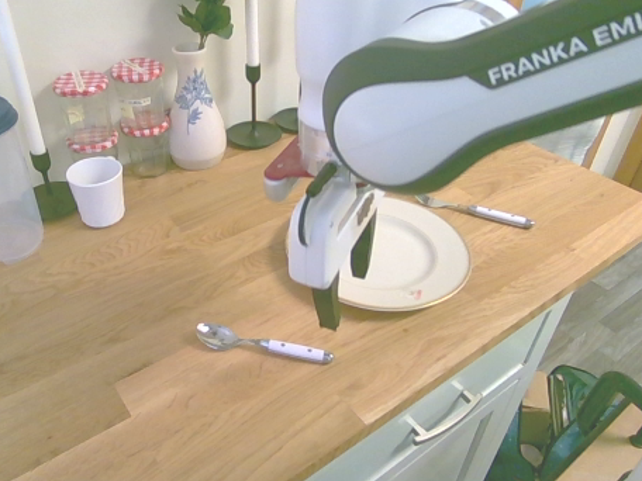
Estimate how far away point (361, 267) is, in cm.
63.1
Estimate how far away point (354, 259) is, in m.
0.63
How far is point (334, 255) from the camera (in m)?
0.48
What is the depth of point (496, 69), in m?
0.28
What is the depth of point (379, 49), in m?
0.32
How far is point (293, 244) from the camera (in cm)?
46.7
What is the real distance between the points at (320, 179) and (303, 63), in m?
0.09
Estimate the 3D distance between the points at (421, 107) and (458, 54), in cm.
3.2
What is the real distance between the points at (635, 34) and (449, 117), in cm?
8.7
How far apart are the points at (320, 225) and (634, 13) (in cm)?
25.0
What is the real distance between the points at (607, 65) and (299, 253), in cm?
26.2
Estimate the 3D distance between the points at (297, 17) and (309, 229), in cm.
16.6
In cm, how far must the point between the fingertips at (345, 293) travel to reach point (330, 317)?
5.0
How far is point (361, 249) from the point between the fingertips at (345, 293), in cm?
5.1
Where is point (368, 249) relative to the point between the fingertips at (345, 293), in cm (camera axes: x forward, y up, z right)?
0.2, 4.8, 2.5
